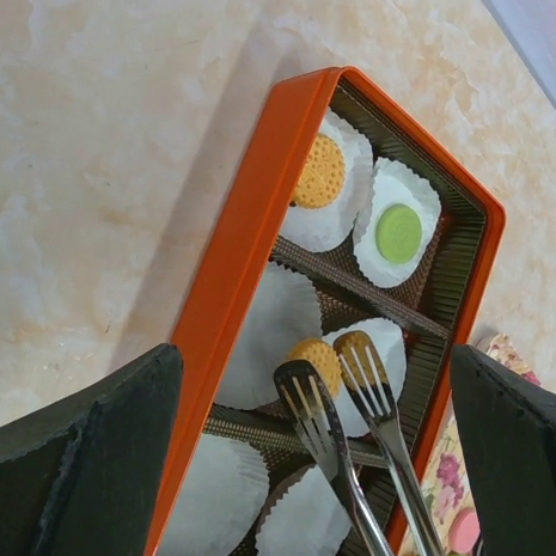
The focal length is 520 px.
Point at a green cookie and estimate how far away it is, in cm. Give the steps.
Pixel: (399, 233)
Edge pixels: (398, 203), (398, 264)
Span in the image = 264 - 203 = 61 px
Real span ≈ 4.7 cm
Depth = focal length · real span / span in the image = 520 · 4.7 / 61 = 40.1 cm
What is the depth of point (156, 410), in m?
0.127
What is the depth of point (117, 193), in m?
0.273
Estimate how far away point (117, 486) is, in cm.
10.3
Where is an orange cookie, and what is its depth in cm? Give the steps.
Pixel: (321, 171)
Edge pixels: (311, 208), (336, 143)
Span in the image = √((336 - 311)² + (208 - 143)²) = 70 px
Real span ≈ 4.7 cm
Depth = focal length · real span / span in the image = 520 · 4.7 / 70 = 34.9 cm
